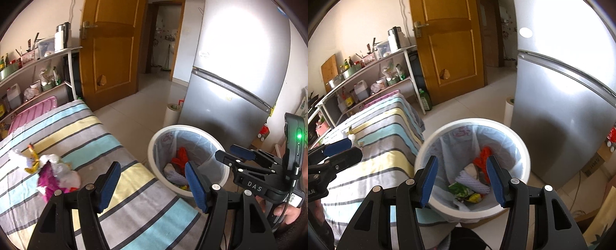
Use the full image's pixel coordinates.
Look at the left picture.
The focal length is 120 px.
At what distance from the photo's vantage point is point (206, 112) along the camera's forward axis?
0.595 m

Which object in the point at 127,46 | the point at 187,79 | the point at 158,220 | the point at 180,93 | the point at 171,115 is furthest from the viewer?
the point at 187,79

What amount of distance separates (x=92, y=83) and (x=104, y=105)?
1.087ft

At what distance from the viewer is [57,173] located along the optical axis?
0.439 feet

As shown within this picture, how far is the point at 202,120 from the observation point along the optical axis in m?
0.633

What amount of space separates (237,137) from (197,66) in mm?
434

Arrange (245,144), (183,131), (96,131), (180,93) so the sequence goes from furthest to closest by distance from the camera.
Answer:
1. (180,93)
2. (245,144)
3. (183,131)
4. (96,131)

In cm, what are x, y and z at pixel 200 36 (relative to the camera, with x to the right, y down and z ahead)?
(23.7, -47.2, 40.8)

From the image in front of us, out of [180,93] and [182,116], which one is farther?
[180,93]

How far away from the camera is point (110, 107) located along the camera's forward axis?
1.287 metres

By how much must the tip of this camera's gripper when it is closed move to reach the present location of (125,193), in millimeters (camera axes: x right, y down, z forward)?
(-43, 64, 38)

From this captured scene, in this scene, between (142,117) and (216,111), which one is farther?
(142,117)

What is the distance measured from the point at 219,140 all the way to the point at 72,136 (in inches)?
27.32

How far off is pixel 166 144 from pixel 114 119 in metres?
0.871

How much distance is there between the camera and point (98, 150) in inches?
8.91

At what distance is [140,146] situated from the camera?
931 millimetres

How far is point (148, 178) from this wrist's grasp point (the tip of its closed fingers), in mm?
82

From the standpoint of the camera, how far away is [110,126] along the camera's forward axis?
105.3cm

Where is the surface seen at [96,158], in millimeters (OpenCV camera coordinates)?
(-110, 52, 211)

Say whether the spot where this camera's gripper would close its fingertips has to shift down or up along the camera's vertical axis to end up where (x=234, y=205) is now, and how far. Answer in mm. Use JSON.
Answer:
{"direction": "down", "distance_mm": 17}

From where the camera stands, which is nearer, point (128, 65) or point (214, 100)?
point (214, 100)

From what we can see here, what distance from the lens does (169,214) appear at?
0.489ft

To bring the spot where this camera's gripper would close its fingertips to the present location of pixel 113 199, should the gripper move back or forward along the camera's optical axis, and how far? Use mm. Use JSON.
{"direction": "forward", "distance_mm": 27}

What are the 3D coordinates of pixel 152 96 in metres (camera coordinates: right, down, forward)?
(0.001, -0.514, 1.648)

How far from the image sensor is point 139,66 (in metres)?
1.371

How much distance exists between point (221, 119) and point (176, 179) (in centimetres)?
39.9

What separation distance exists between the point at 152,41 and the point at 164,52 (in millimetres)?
758
